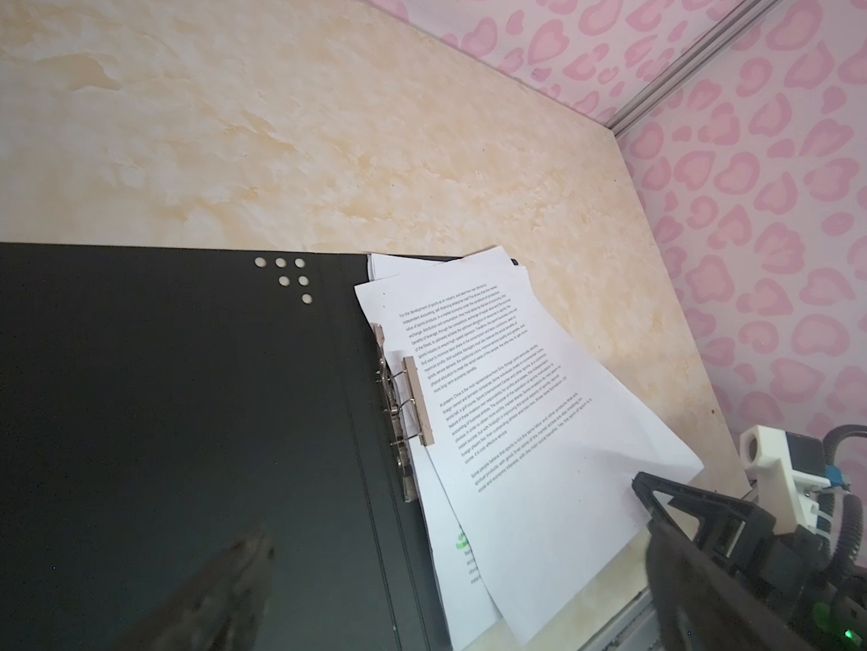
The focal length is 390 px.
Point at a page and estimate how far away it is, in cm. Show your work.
Position in the image: (546, 434)
Endpoints: (364, 284), (613, 555)
Span in the image = sqrt((613 - 364)^2 + (555 - 284)^2) = 368 px
True span ≈ 36.3 cm
Distance = focal length * true span / span in the image = 390 * 36.3 / 368 = 38.5 cm
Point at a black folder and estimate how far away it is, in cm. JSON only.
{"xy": [148, 407], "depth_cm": 23.1}
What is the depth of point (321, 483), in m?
0.272
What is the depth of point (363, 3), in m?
0.485
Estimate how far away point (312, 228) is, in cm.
33.7
